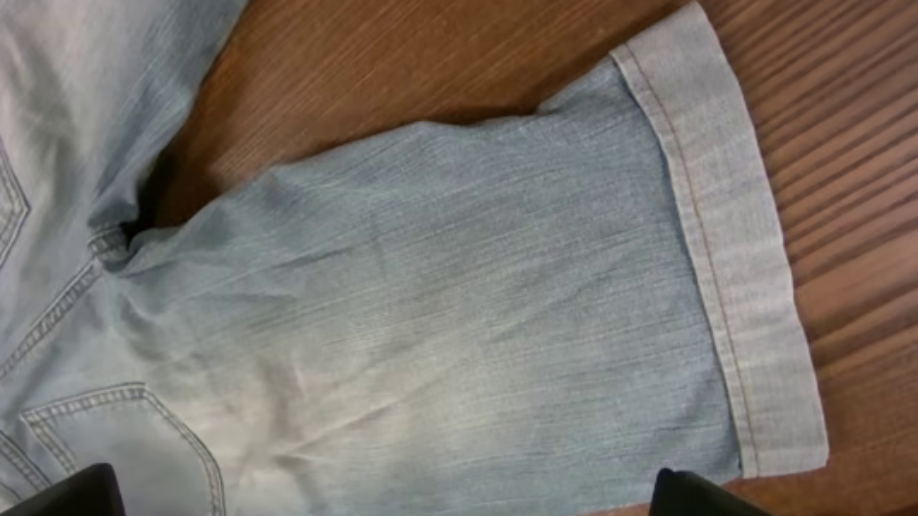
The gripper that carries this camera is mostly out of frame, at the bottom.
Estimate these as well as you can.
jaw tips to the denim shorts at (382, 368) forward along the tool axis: 17.8 centimeters
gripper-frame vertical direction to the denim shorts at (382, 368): down
